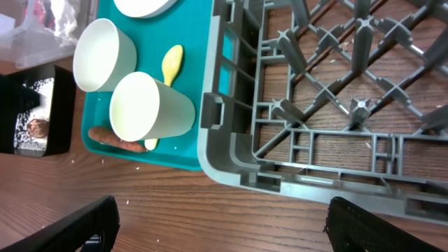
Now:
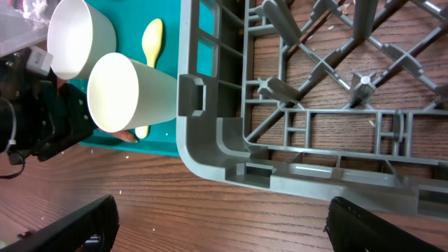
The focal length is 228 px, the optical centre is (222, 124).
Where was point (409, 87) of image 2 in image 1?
[399, 114]
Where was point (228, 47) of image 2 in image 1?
[243, 72]
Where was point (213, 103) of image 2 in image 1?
[229, 119]
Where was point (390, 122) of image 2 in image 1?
[384, 145]
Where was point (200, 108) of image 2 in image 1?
[218, 123]
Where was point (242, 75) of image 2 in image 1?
[253, 98]
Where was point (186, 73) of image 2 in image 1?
[210, 91]
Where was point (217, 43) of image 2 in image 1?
[235, 68]
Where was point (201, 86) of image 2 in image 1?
[220, 104]
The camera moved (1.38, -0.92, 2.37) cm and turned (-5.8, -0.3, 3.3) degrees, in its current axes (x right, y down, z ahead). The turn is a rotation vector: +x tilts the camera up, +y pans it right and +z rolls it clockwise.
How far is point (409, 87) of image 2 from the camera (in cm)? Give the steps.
Same point in image 1: (399, 114)
Lens distortion: small
Corrected for the turn = (399, 114) rotated by (5.8, 0.3, -3.3) degrees = (402, 80)
Parallax in x = 402 - 409 = -7 px, too small to triangulate
Estimated depth ~ 17.8 cm
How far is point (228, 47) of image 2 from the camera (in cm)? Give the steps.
Same point in image 1: (243, 72)
Lens distortion: small
Corrected for the turn = (243, 72) rotated by (5.8, 0.3, -3.3) degrees = (241, 46)
Parallax in x = 241 - 228 = 13 px
Pixels from centre = 241 - 222 = 19 px
Depth = (focal length * move right - pixels from centre * move ahead) / parallax = (228 * 1.38 - 19 * 2.37) / 13 = (314.64 - 45.03) / 13 = 269.61 / 13 = 20.7 cm
